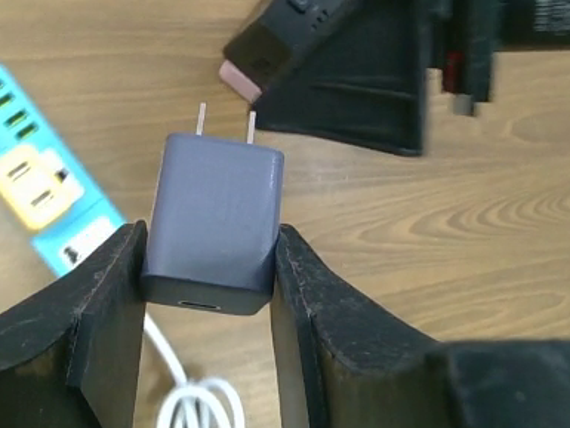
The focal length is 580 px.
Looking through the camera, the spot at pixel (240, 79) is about 38.3 cm away.
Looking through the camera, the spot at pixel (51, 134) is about 32.2 cm away.
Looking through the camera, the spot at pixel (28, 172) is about 27.3 cm away.
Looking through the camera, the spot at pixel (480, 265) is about 47.5 cm away.
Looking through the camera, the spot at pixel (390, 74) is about 22.0 cm away.
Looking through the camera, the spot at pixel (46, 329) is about 7.9 cm away.
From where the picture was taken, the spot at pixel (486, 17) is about 21.2 cm away.
